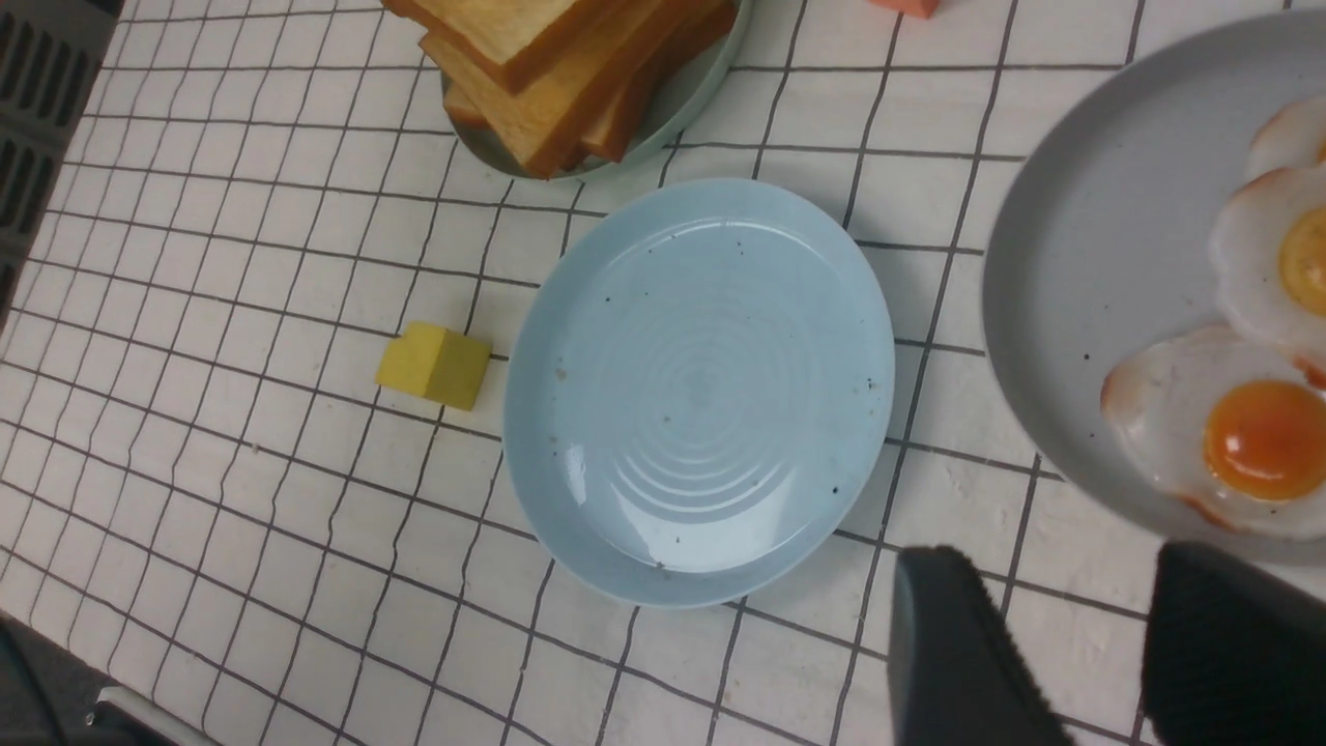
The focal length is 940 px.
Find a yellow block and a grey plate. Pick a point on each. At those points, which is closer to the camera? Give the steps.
Yellow block: at (435, 361), depth ≈ 45.9 cm
Grey plate: at (1098, 288), depth ≈ 34.3 cm
Depths: 34.3 < 45.9
Closer: grey plate
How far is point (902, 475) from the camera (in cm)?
36.3
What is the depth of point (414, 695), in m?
0.456
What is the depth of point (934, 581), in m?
0.098
